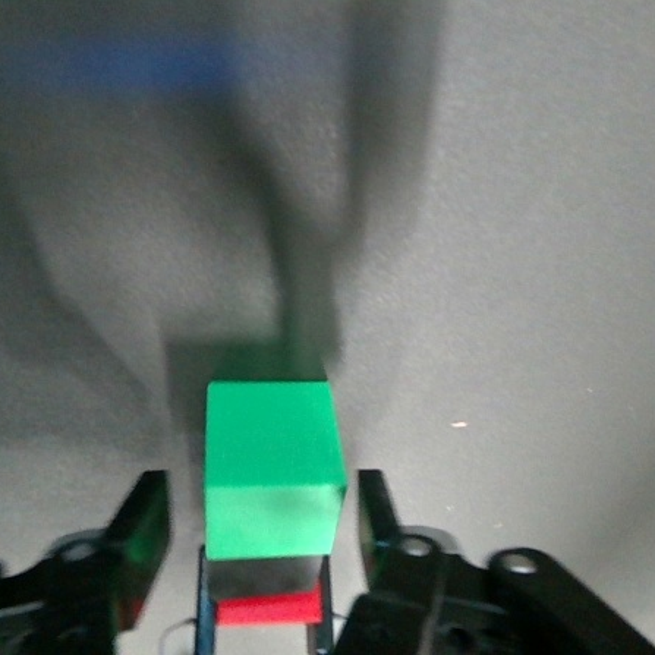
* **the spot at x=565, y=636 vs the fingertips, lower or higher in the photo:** lower
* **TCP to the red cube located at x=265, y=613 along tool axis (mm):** 6
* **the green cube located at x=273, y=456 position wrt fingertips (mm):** right by 4 / up by 29 / back by 23
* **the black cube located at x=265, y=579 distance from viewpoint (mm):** 166
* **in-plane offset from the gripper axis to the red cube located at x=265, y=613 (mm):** right by 0 / down by 31
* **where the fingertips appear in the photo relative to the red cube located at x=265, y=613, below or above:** above
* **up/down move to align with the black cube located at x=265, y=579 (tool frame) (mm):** down by 17
